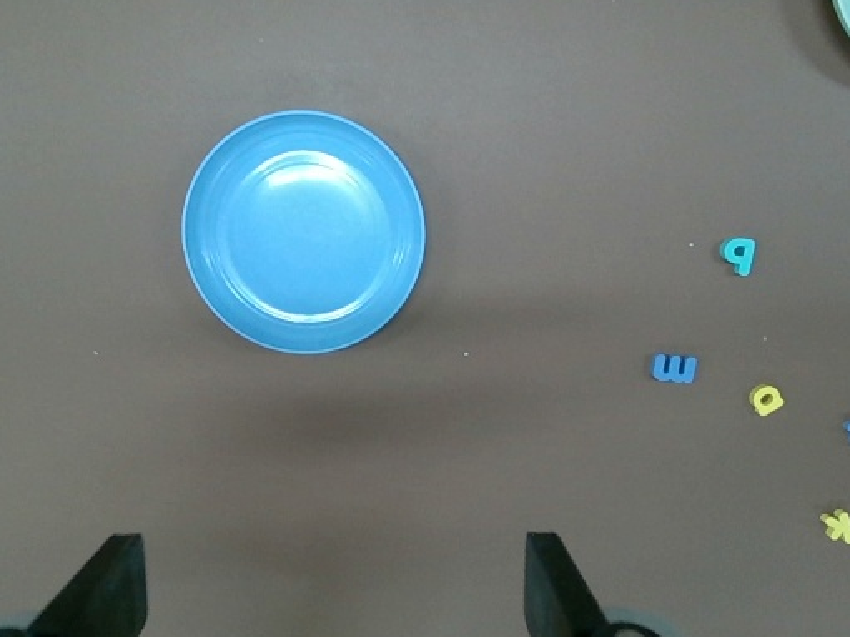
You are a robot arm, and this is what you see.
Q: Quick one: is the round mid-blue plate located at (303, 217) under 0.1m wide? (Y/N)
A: N
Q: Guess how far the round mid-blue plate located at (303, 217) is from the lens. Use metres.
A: About 0.540m
